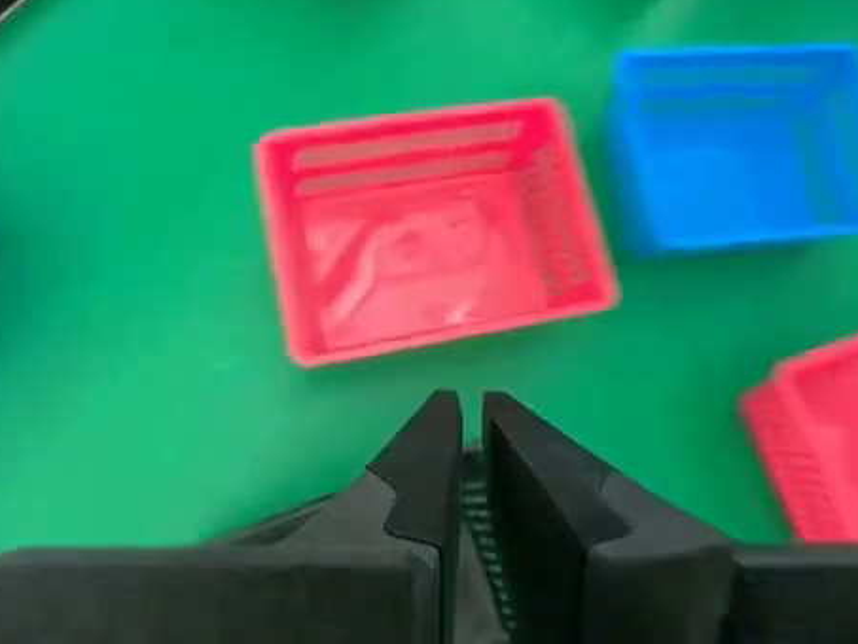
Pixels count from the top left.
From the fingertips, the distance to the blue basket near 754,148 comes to 365 millimeters.
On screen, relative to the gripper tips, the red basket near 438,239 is higher.
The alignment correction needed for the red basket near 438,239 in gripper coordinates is 1 millimeter to the right and 26 millimeters down.
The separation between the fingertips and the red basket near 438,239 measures 241 millimeters.
